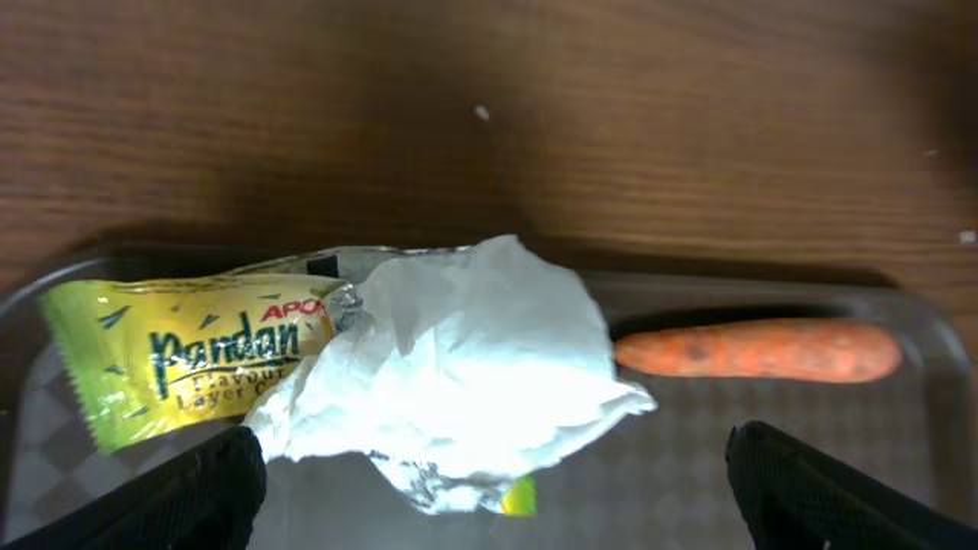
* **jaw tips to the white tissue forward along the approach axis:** 5.0 cm
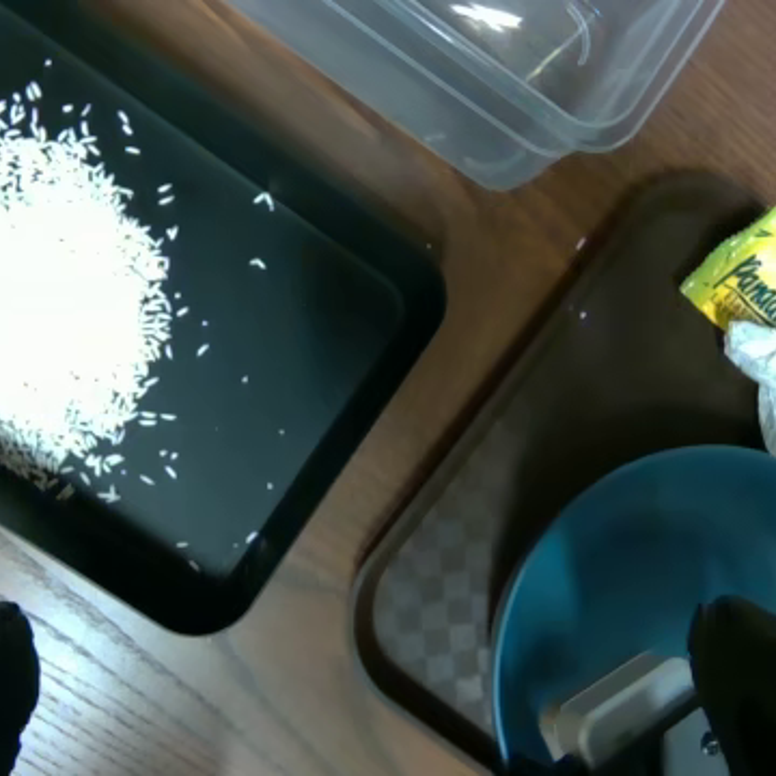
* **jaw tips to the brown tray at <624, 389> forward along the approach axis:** 23.9 cm
